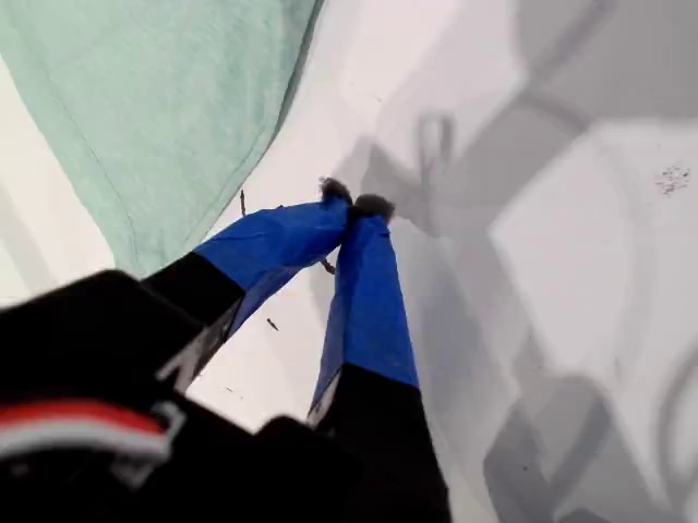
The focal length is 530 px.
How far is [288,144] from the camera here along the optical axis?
0.174 metres

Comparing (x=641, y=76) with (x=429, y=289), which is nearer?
(x=641, y=76)

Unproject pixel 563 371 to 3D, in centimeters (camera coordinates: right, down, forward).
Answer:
(5.6, 2.8, 13.9)

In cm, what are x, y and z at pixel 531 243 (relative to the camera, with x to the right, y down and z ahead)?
(4.7, -0.5, 13.6)

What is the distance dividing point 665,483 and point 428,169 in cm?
9.8

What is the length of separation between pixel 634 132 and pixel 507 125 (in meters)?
0.028

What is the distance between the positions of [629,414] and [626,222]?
48mm

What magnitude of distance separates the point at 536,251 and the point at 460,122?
0.038 metres

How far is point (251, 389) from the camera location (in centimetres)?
21.7

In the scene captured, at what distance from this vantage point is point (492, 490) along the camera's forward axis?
0.159 meters

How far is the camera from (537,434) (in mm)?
147

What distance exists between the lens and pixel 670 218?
0.385 feet

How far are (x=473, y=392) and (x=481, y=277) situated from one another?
0.115 feet

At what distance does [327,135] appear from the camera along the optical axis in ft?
0.539

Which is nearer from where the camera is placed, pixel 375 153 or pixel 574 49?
pixel 574 49

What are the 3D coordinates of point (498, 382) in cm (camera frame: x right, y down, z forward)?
(4.3, 3.4, 15.0)

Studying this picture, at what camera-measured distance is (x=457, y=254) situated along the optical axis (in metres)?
0.149

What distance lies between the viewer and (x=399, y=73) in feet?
0.478

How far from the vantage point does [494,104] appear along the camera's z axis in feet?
0.437

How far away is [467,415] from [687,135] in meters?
0.092

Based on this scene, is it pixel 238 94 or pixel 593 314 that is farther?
pixel 238 94
